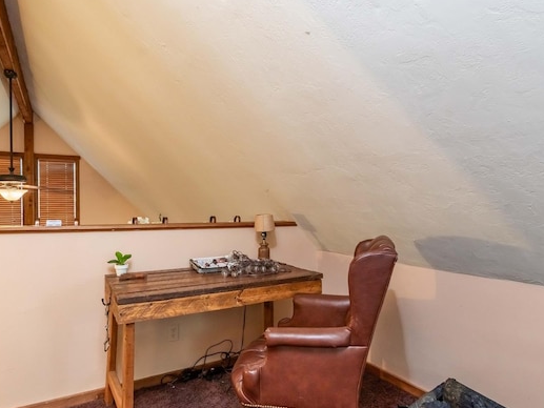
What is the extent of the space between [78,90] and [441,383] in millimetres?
4001

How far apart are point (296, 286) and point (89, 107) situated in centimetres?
300

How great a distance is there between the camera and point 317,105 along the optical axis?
1670mm

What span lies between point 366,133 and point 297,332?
980mm

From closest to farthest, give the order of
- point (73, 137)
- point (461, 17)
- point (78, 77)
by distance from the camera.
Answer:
point (461, 17) < point (78, 77) < point (73, 137)

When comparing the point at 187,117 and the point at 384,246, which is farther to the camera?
the point at 187,117

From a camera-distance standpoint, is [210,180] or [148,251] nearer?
[148,251]

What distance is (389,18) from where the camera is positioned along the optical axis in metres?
1.16

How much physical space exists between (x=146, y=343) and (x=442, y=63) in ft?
7.61

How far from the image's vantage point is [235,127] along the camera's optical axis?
228cm

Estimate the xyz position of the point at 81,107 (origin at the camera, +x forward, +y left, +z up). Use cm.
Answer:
(379, 217, 110)

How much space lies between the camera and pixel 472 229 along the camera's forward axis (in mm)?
1773

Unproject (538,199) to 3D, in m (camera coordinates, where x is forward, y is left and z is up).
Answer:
(1.42, -1.06, 0.02)

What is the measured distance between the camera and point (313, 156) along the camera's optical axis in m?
2.02

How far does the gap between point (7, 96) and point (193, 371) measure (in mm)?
4380

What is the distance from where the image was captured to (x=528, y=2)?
0.95 m

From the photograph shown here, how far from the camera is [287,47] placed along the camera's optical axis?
4.88 feet

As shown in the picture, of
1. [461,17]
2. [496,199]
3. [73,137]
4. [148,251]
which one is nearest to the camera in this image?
[461,17]

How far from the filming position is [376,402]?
2226 mm

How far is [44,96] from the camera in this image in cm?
427

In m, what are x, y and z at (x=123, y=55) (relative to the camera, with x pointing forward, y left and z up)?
(2.33, 1.03, 1.03)

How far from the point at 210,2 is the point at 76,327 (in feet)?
6.56

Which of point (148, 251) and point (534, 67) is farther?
point (148, 251)
